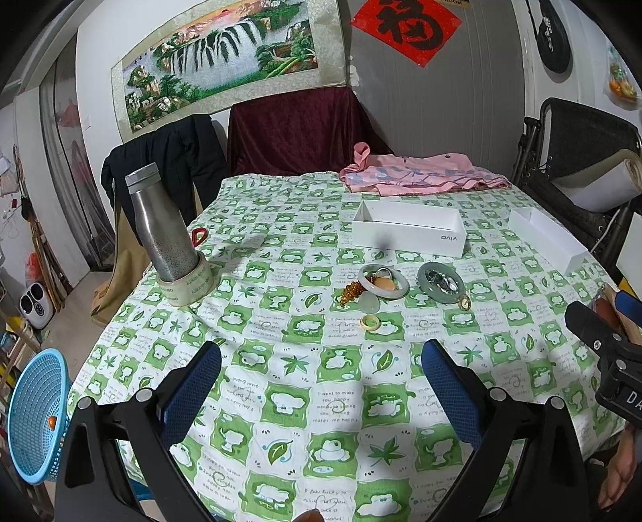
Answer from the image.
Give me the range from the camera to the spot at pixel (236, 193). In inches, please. around 27.9 inches
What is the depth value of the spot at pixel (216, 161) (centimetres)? around 81.3 centimetres
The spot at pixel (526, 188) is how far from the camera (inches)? around 25.5 inches
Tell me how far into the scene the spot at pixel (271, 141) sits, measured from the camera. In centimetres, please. around 71.8 centimetres
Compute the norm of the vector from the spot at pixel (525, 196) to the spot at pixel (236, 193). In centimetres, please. around 90.7 centimetres
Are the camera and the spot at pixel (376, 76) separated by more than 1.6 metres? no
